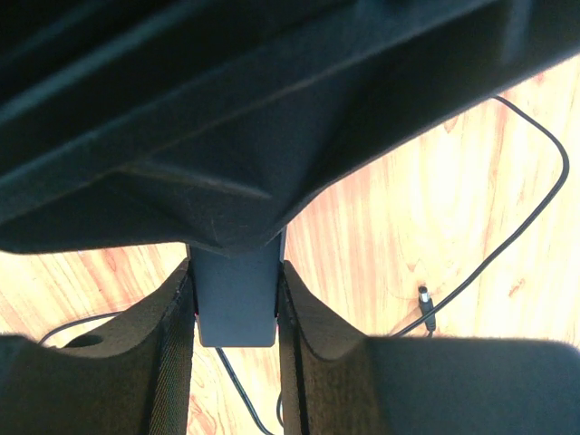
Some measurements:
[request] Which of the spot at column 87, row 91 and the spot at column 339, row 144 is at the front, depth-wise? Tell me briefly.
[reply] Looks like the spot at column 87, row 91.
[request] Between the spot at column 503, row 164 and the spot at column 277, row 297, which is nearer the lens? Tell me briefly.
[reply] The spot at column 277, row 297, I think.
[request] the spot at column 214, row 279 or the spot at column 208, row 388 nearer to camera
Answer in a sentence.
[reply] The spot at column 214, row 279 is the nearer one.
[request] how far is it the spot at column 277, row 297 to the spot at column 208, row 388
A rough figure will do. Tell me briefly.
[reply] Best guess: 16cm.
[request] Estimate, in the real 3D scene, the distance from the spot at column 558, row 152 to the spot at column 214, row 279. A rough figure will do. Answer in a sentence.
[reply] They're about 23cm apart.
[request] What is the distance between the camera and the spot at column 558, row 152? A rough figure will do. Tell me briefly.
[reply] About 24cm.
